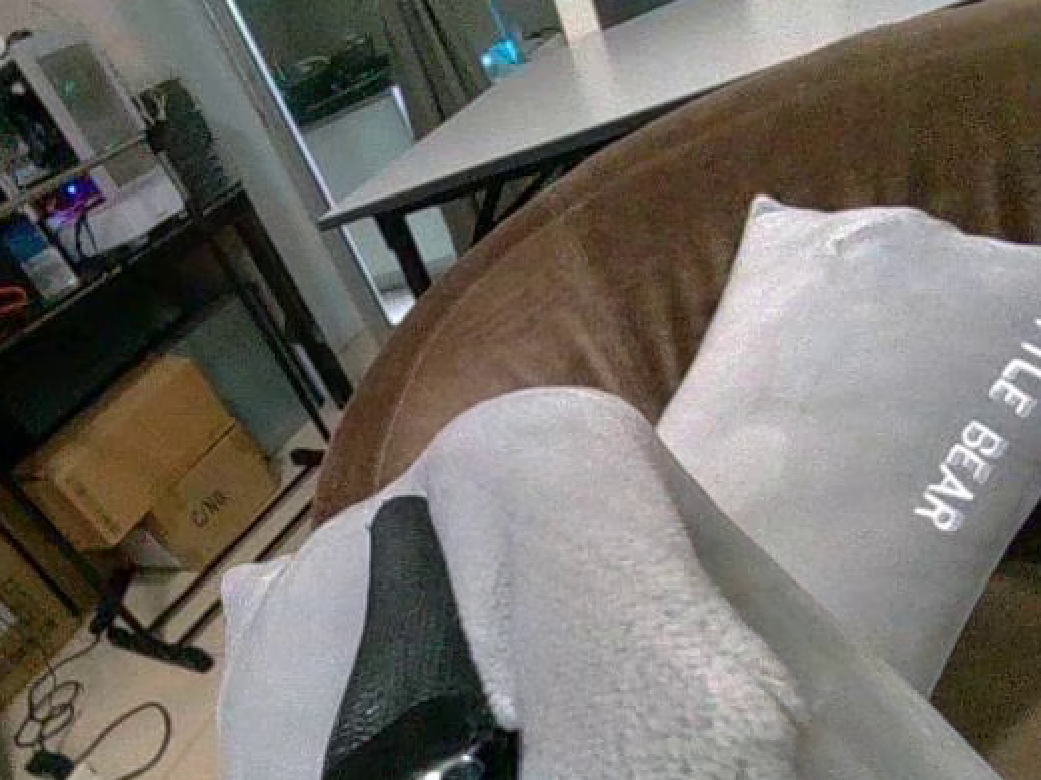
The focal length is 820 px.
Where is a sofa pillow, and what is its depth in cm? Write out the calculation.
Pixel: (889, 392)
Edge pixels: (724, 294), (1039, 494)
Span in pixels = sqrt((1039 - 724)^2 + (494 - 294)^2) = 373 px
Real span ≈ 23.1 cm
Depth = focal length * real span / span in pixels = 820 * 23.1 / 373 = 50.8 cm
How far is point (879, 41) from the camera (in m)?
0.619
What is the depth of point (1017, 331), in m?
0.460
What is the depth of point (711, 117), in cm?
67.4
